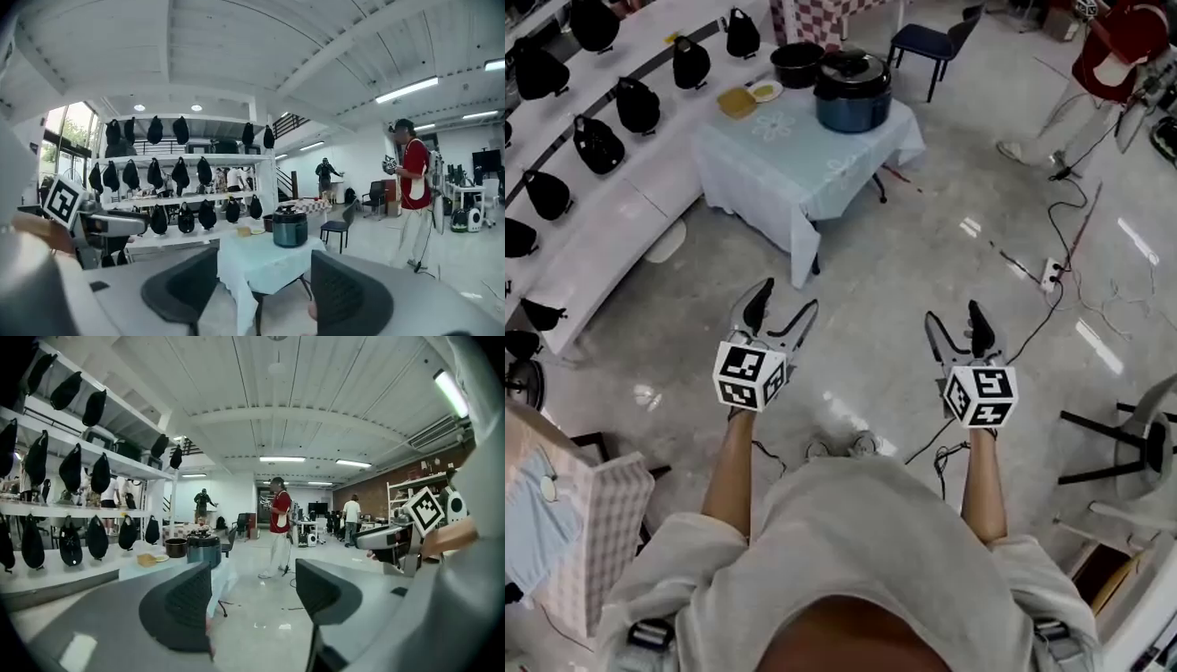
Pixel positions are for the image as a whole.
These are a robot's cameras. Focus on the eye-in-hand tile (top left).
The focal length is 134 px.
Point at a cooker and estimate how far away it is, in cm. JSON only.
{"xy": [290, 229], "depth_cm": 84.7}
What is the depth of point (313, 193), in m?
5.498
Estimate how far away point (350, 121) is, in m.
3.544
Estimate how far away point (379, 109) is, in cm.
255.7
